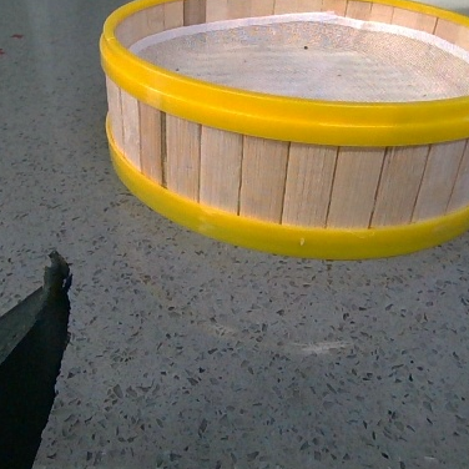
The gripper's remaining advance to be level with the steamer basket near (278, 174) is 0.087 metres.
